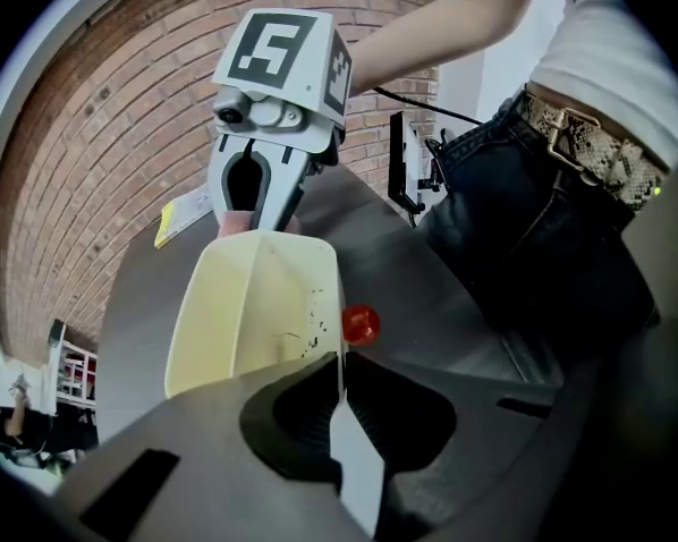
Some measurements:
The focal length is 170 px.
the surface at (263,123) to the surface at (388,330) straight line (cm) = 21
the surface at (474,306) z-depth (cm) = 17
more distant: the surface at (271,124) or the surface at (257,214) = surface at (257,214)
